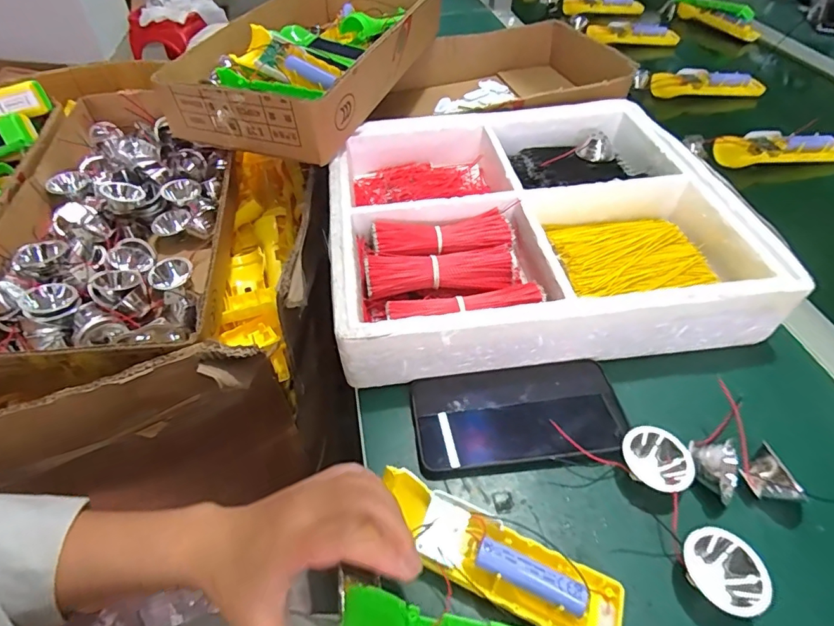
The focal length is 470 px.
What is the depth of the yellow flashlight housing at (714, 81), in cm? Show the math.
Edges: (647, 87), (764, 85)
Actual span parallel to the image plane: about 18.5 cm
Apparent span = sqrt((764 - 647)^2 + (87 - 85)^2) = 117 px
Distance from the camera = focal length * actual span / apparent span = 470 * 18.5 / 117 = 74.3 cm
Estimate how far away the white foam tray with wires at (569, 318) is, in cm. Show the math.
Edges: (335, 330), (812, 279)
Actual span parallel to the image plane: about 51.3 cm
Apparent span = sqrt((812 - 335)^2 + (330 - 279)^2) = 480 px
Distance from the camera = focal length * actual span / apparent span = 470 * 51.3 / 480 = 50.2 cm
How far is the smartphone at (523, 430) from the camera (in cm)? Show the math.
Edges: (415, 432), (620, 406)
Actual span parallel to the image plane: about 17.1 cm
Apparent span = sqrt((620 - 415)^2 + (432 - 406)^2) = 207 px
Distance from the camera = focal length * actual span / apparent span = 470 * 17.1 / 207 = 38.8 cm
